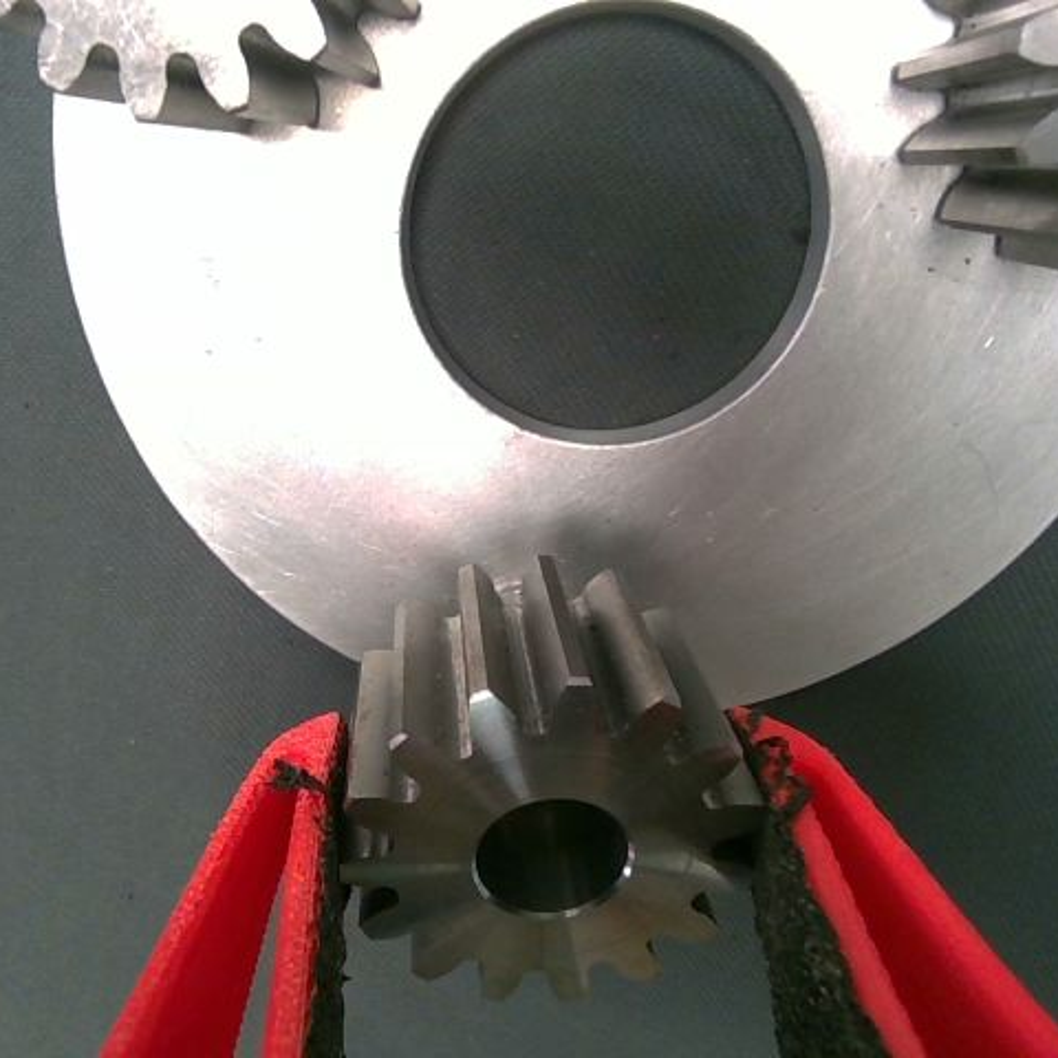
> In 'from the camera, the silver disc at (274, 419) is on the ___ of the larger gear at (538, 814)', which option is correct, right or left?
left
> If a scanner moves across this frame right to left, which of the silver disc at (274, 419) or the larger gear at (538, 814) gets scanned earlier?
the larger gear
